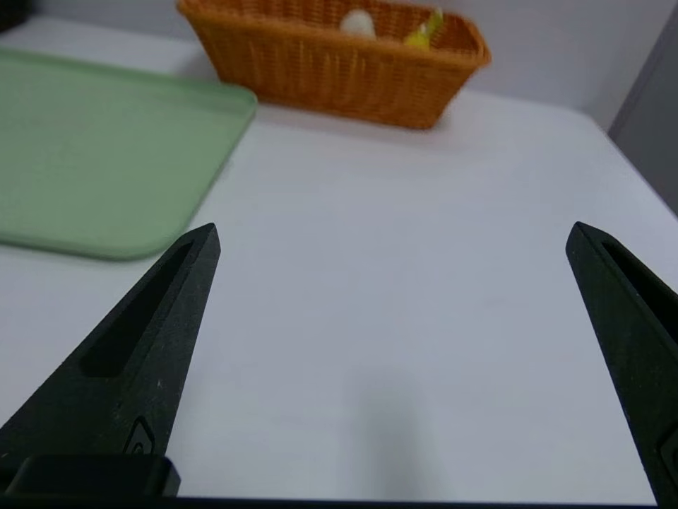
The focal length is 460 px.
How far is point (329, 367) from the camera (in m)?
0.230
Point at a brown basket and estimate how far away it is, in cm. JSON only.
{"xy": [280, 51], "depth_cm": 41.9}
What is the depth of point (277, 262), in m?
0.283
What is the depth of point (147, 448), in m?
0.077
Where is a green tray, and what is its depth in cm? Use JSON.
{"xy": [63, 153], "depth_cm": 33.5}
